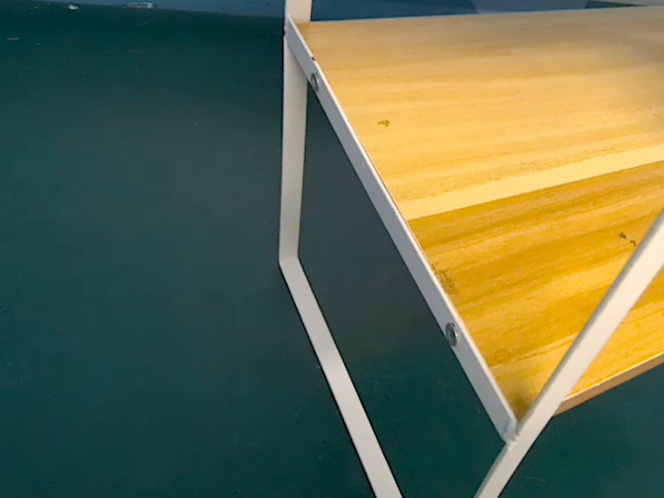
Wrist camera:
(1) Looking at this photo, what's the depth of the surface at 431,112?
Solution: Close to 250 millimeters.
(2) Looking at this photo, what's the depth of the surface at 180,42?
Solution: Close to 507 millimeters.
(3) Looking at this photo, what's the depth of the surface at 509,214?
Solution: Close to 219 millimeters.
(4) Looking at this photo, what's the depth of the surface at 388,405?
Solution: Close to 344 millimeters.
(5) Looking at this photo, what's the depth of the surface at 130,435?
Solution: Close to 329 millimeters.
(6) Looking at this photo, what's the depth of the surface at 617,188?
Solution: Close to 233 millimeters.
